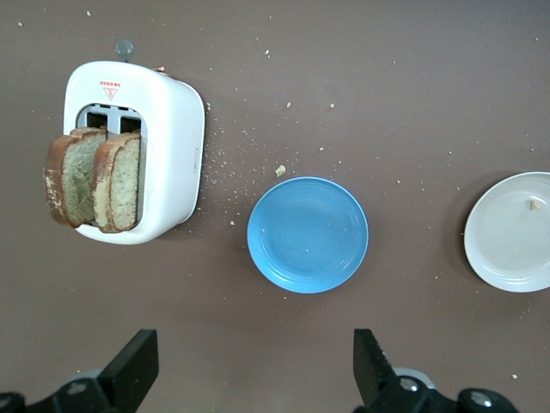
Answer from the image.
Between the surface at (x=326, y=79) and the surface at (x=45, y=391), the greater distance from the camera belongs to the surface at (x=45, y=391).
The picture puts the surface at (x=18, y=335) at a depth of 65 cm.
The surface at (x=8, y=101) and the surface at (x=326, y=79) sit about 53 cm from each other.
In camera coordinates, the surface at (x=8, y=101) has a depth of 56 cm.
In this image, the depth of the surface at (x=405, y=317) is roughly 59 cm.
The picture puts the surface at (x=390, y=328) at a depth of 60 cm.
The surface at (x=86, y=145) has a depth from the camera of 36 cm.
